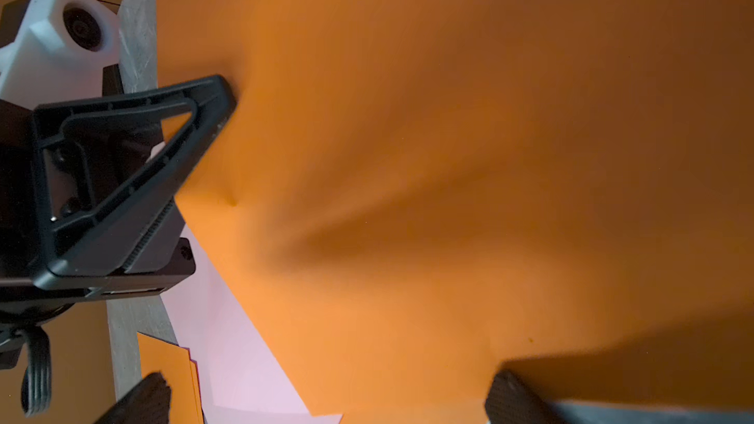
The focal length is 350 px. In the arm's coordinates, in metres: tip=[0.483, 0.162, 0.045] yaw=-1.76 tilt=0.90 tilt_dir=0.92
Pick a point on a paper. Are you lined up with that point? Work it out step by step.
Paper: pixel (489, 104)
Going straight down, the gripper lands at: (415, 342)
Offset right in the image ≈ 0.023 m
Offset up in the image ≈ 0.074 m
Image right, in the arm's axes = (cos(yaw), sin(yaw)) = (cos(-1.76), sin(-1.76)) = (-0.188, -0.982)
Image up, in the arm's axes = (-sin(yaw), cos(yaw)) = (0.982, -0.188)
Move = offset right × image right + offset up × image up = 0.023 × (-0.188, -0.982) + 0.074 × (0.982, -0.188) = (0.068, -0.036) m
Target = tip + move = (0.483, 0.162) + (0.068, -0.036) = (0.551, 0.126) m
Length of the move = √(0.068² + (-0.036)²) = 0.077 m
Lined up (within 0.02 m)? 0.077 ≥ 0.02, so no
